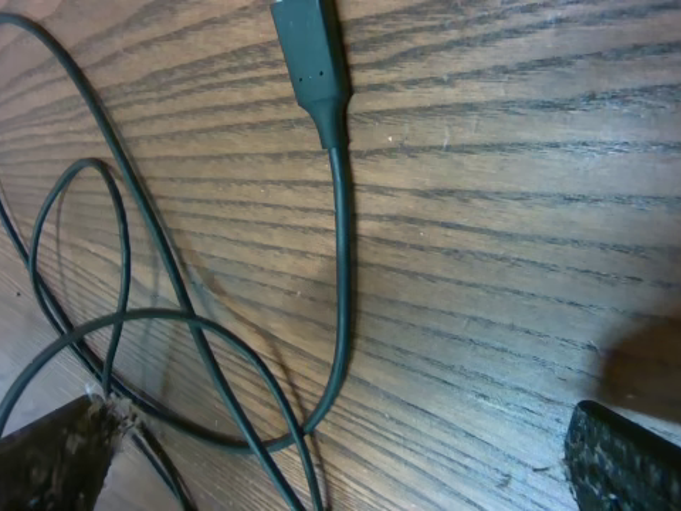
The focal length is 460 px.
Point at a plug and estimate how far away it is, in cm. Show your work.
Location: (308, 27)
Endpoints: (291, 79), (346, 64)
Size in the image = √((346 - 291)² + (79 - 64)²) = 57 px
Actual size ≈ 1.4 cm
Depth = focal length · actual size / size in the image = 460 · 1.4 / 57 = 11.3 cm
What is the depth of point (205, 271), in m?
0.175
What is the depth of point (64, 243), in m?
0.242
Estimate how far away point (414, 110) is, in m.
0.108
